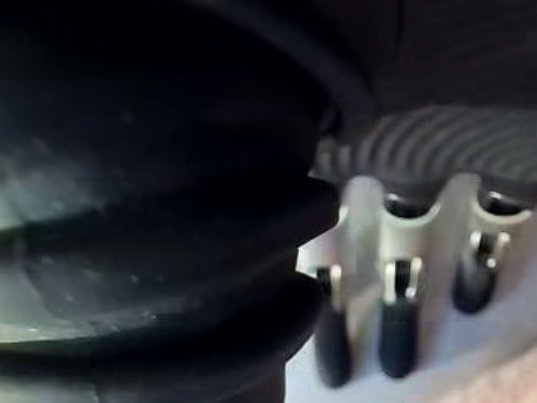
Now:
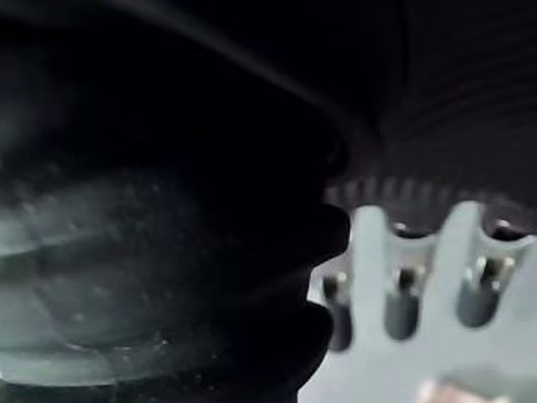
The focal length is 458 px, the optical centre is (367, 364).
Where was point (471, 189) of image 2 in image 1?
on the gripper
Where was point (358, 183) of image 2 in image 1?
on the gripper
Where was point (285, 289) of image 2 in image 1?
on the gripper
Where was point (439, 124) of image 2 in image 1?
on the gripper
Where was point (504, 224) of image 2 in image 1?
on the gripper
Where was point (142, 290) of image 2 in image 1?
on the gripper
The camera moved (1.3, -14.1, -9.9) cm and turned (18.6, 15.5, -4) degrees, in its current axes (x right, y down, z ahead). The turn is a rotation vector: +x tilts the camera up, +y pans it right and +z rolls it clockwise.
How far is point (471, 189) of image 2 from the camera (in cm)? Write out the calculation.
Same point in image 1: it moves with the camera, so can't triangulate
Depth ~ 9.4 cm
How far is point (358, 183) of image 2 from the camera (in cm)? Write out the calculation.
Same point in image 1: it moves with the camera, so can't triangulate
Depth ~ 8.8 cm
